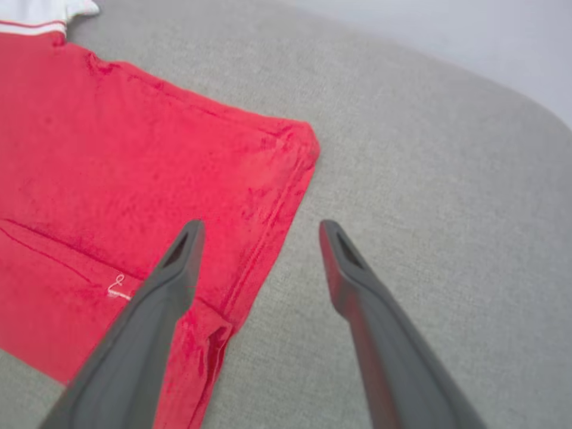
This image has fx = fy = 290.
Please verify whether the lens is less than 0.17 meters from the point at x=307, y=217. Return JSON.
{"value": false}
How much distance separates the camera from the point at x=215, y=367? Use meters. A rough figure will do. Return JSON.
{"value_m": 0.18}
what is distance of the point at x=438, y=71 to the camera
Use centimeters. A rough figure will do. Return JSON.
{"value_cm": 35}
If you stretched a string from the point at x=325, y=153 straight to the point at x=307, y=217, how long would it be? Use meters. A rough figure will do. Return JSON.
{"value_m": 0.06}
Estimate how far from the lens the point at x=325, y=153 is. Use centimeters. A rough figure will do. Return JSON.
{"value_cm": 26}
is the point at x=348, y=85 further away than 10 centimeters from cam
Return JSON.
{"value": true}
